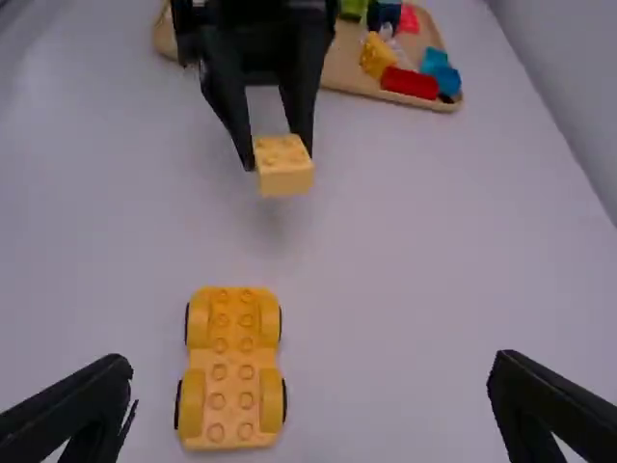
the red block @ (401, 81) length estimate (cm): 7.0
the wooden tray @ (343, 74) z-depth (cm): 46.2
